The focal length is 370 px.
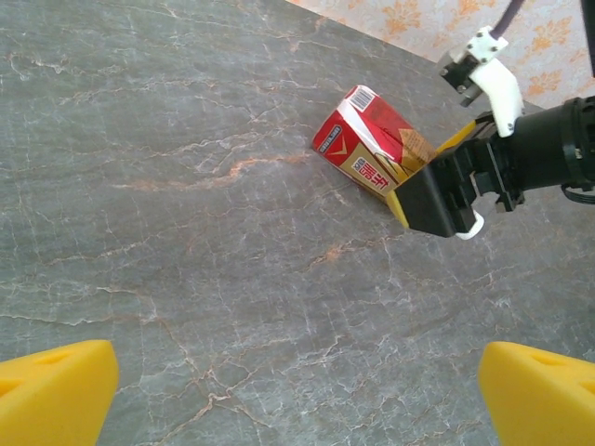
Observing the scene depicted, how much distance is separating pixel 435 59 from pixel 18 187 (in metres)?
0.555

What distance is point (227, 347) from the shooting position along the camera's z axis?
0.839 ft

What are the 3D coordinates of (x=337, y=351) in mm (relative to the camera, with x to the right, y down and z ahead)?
(35, 101, 288)

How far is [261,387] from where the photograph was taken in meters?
0.254

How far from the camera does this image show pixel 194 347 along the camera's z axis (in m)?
0.247

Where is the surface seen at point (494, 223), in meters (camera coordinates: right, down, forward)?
(0.244, 0.000, 0.440)

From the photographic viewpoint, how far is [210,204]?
0.298m

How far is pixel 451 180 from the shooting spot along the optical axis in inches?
10.46

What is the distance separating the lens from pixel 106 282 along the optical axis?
0.243 m

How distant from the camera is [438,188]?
0.887 feet

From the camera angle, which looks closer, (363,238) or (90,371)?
(90,371)

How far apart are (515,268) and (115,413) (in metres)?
0.421

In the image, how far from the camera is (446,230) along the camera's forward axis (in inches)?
10.92

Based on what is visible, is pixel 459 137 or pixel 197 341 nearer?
pixel 197 341

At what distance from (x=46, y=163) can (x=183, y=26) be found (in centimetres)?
20.5

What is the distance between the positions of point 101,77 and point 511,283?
460 millimetres

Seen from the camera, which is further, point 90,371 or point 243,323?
point 243,323
